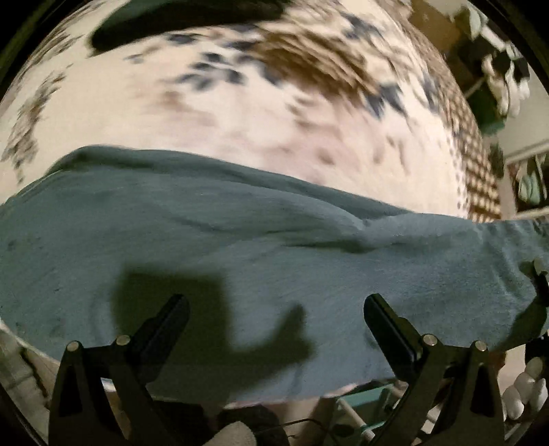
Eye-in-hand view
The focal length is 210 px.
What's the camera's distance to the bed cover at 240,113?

About 156 mm.

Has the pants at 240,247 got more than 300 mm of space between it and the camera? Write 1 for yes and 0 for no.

0

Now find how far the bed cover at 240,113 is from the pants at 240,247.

Straight line: 111 mm.

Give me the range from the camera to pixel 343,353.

163 mm.

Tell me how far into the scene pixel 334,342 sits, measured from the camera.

Depth: 162 mm.

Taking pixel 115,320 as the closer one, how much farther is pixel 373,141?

My estimate is 72 mm.

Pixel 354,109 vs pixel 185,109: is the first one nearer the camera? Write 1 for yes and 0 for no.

0

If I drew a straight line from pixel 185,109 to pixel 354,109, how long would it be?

Close to 169 mm.

